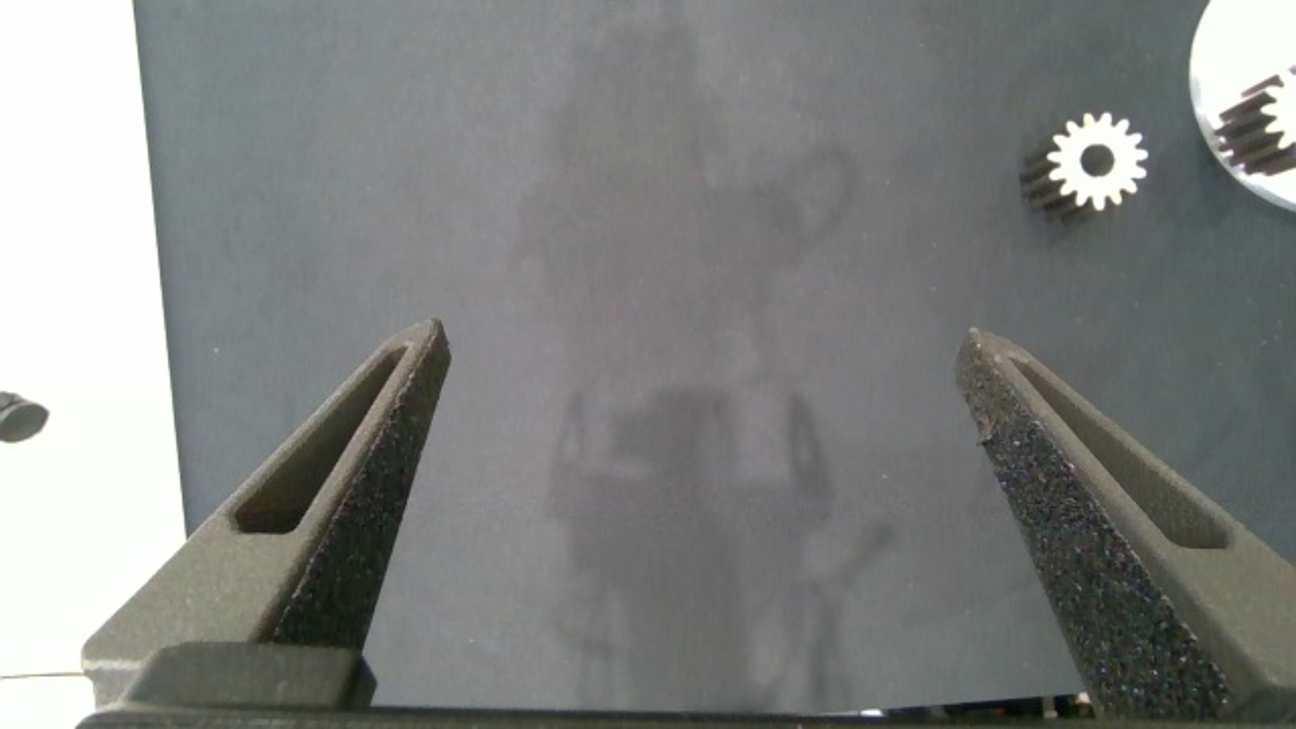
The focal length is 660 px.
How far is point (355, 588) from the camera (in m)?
0.085
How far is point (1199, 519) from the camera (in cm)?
8.2
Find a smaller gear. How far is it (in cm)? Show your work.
Position in the image: (1078, 175)
Opposite edges: (1056, 135), (1117, 203)
Apparent span = sqrt((1117 - 1056)^2 + (203 - 135)^2) = 91 px
Physical span: about 4.0 cm
Depth = focal length * physical span / apparent span = 660 * 4.0 / 91 = 29.0 cm
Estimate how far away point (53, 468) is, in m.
0.334
